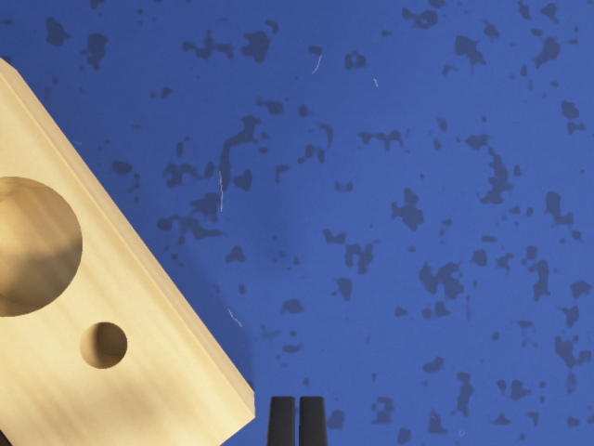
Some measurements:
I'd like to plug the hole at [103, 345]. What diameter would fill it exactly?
0.01 meters
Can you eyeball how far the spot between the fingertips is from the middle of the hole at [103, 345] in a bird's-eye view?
0.04 meters
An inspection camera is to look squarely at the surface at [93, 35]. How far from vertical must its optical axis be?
0°
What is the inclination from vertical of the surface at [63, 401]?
90°
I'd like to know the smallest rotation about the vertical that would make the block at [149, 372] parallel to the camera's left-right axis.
54°
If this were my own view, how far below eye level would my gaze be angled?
83°
